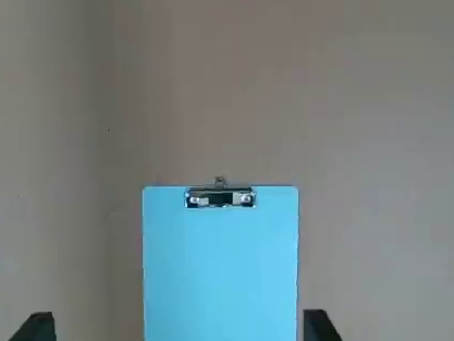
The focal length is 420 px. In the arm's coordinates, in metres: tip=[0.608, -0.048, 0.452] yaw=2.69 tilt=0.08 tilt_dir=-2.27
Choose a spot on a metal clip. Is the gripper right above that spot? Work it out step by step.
Metal clip: pixel (220, 195)
Where the gripper would land: (195, 191)
Offset right in the image ~ 0.035 m
Offset up in the image ~ -0.005 m
Image right, in the arm's axes = (cos(yaw), sin(yaw)) = (cos(2.69), sin(2.69)) = (-0.900, 0.436)
Image up, in the arm's axes = (-sin(yaw), cos(yaw)) = (-0.436, -0.900)
Move = offset right * image right + offset up * image up = 0.035 * (-0.900, 0.436) + (-0.005) * (-0.436, -0.900) = (-0.029, 0.020) m
New position = tip + move = (0.608, -0.048) + (-0.029, 0.020) = (0.579, -0.028) m
Distance to move = sqrt((-0.029)**2 + 0.020**2) = 0.035 m
Lined up (within 0.02 m)? 0.035 >= 0.02, so no
